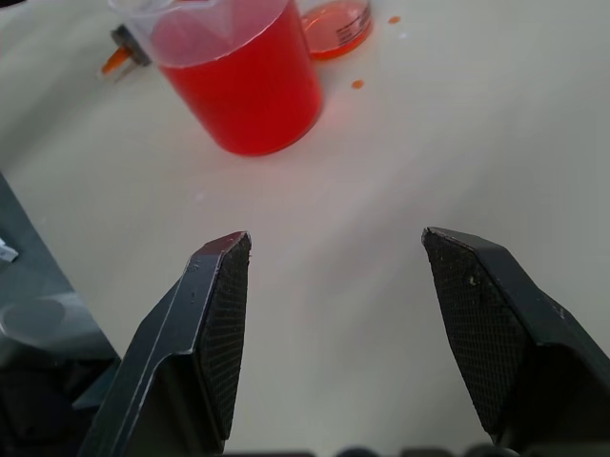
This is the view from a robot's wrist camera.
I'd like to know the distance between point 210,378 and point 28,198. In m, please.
0.311 meters

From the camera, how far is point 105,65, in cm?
34.8 centimeters

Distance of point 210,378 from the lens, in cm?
6.3 centimeters

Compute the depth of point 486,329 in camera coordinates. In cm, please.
7.0 centimeters

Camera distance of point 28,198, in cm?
29.6 centimeters

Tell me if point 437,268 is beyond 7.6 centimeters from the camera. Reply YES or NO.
YES

